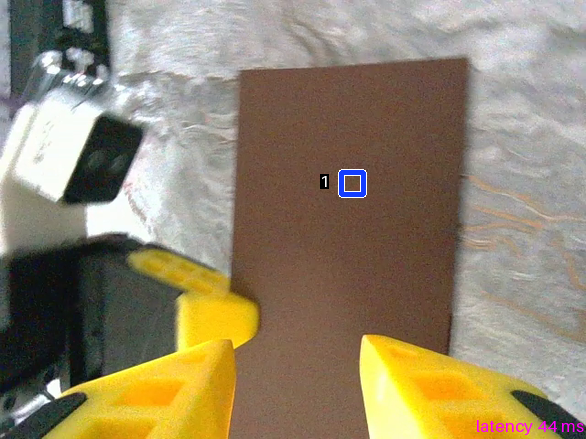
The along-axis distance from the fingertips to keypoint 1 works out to 8 centimetres.
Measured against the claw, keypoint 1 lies right.
